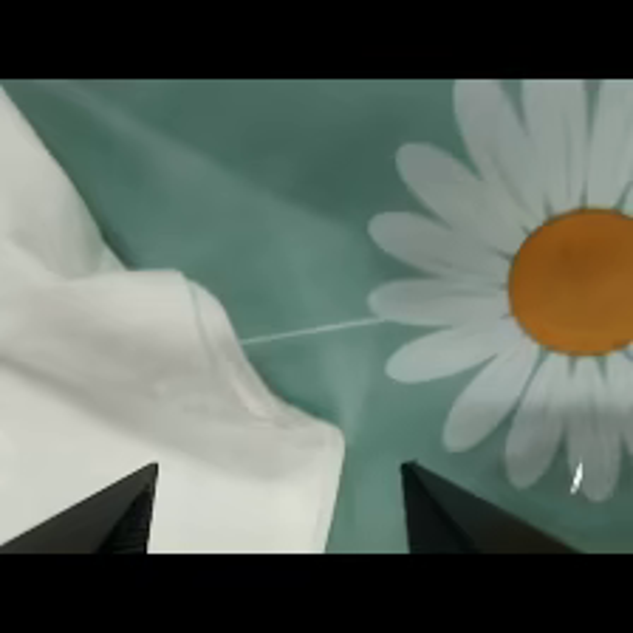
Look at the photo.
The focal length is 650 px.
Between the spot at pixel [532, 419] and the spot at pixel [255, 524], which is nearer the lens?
the spot at pixel [532, 419]
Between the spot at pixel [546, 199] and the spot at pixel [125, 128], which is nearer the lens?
the spot at pixel [546, 199]
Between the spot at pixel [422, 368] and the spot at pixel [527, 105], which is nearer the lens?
the spot at pixel [527, 105]
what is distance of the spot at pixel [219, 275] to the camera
235 mm
